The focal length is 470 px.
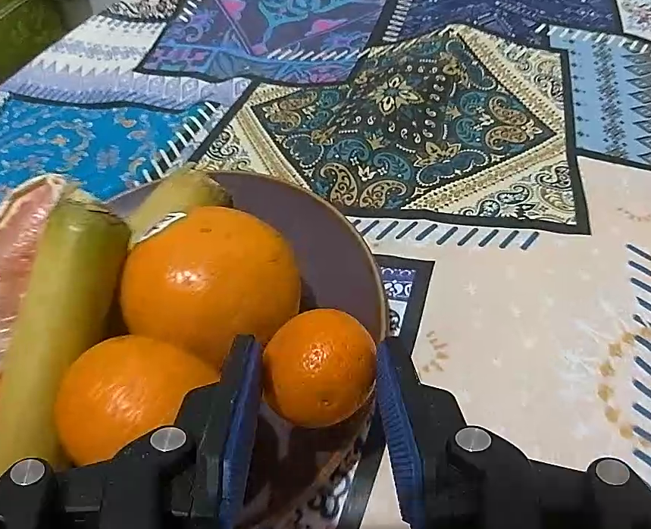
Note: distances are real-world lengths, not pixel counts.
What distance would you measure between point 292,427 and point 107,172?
0.214 meters

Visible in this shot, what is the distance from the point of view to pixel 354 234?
0.202 meters

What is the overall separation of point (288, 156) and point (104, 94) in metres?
0.203

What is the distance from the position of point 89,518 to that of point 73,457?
7.3 cm

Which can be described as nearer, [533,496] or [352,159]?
[533,496]

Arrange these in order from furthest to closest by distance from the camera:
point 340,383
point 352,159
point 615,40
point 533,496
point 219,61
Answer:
point 219,61 → point 615,40 → point 352,159 → point 340,383 → point 533,496

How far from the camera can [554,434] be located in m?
0.150

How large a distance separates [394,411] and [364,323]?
8.2 cm

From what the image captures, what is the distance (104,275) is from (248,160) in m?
0.158

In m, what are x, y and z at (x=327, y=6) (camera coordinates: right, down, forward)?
(0.003, -0.243, 0.396)

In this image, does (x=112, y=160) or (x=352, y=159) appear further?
(x=112, y=160)

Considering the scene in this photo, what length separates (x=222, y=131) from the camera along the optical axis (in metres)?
0.309

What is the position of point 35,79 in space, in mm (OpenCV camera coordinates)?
(-292, -183, 378)

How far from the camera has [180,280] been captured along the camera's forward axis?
0.483ft

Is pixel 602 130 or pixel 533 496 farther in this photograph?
pixel 602 130

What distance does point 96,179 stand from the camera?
27.9 cm

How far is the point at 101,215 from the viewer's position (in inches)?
5.86

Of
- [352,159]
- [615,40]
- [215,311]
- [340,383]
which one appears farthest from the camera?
[615,40]

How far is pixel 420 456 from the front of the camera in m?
0.077

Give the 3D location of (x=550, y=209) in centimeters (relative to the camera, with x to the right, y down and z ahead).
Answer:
(11.4, -2.7, 21.7)

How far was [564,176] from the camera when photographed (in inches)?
9.29

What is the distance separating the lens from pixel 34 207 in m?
0.175

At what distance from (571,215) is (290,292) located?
149mm
